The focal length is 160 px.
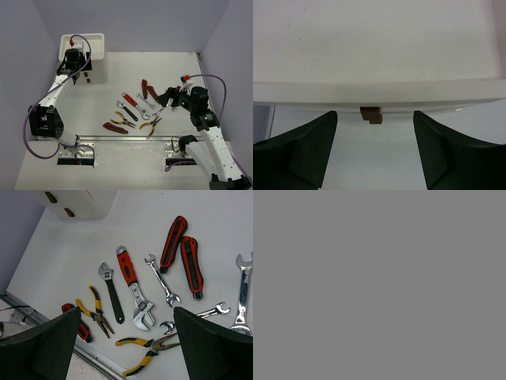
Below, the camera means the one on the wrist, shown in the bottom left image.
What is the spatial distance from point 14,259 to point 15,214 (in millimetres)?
196

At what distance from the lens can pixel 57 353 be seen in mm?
101

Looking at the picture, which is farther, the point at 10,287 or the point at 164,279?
the point at 10,287

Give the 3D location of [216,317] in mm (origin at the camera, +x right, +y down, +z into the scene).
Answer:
(180, 64, 316)

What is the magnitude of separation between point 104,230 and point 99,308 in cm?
26.4

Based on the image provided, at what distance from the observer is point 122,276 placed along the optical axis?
43.9 cm

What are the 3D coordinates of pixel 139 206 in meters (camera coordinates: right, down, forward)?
(0.034, -0.248, 0.482)

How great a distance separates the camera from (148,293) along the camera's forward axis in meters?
0.392

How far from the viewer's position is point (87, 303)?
1.525 ft

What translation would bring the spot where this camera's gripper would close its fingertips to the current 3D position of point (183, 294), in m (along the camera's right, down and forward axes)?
(0.128, -0.004, 0.207)

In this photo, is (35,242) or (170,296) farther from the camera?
(35,242)

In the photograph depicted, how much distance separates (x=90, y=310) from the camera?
454 millimetres

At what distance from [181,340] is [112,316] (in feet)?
1.010

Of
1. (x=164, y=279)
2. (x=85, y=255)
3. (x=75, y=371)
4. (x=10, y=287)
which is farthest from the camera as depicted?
(x=10, y=287)

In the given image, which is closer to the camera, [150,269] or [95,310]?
[150,269]

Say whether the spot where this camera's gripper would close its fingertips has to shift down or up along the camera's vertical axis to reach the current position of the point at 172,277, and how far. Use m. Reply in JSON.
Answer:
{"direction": "up", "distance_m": 0.046}

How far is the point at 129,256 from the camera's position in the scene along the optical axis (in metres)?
0.438

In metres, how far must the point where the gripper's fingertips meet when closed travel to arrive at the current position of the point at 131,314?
0.254

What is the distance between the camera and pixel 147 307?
1.208 ft

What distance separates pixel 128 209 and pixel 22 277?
20.25 inches

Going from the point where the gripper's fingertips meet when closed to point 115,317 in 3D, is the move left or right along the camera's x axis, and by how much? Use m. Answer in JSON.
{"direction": "left", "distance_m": 0.030}

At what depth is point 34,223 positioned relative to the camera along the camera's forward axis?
2.420ft

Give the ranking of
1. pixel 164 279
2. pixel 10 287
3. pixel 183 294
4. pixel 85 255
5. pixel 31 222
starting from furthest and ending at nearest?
pixel 31 222 > pixel 10 287 > pixel 85 255 > pixel 164 279 > pixel 183 294

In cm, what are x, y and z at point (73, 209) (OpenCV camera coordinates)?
(-19.2, -26.3, 53.4)

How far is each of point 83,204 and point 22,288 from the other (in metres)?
0.422

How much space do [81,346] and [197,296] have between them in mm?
334

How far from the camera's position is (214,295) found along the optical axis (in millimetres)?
328
